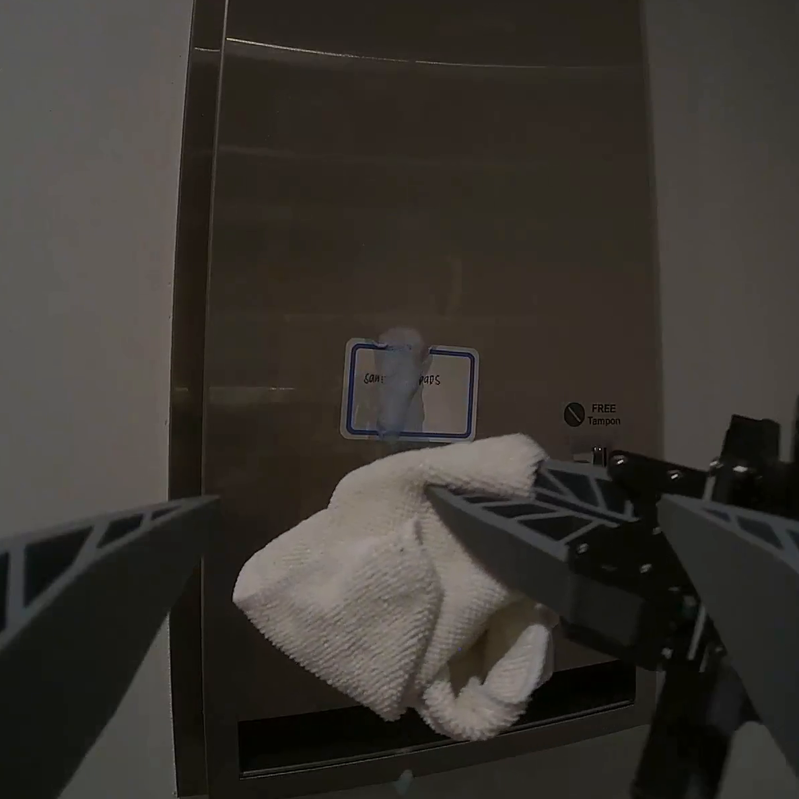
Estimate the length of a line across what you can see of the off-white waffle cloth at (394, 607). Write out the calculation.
Actual size ~ 9.0 cm
Edge pixels: (386, 456), (401, 715)
Size in pixels = sqrt((401 - 386)**2 + (715 - 456)**2) = 259 px
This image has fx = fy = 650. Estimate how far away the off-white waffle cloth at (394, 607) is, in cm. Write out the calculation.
Depth = focal length * actual size / size in pixels = 650 * 9.0 / 259 = 22.6 cm
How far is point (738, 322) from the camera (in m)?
0.572
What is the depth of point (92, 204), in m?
0.397
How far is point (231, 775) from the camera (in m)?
0.342
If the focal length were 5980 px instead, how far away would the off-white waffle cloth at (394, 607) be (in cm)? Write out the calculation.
Depth = focal length * actual size / size in pixels = 5980 * 9.0 / 259 = 207.8 cm
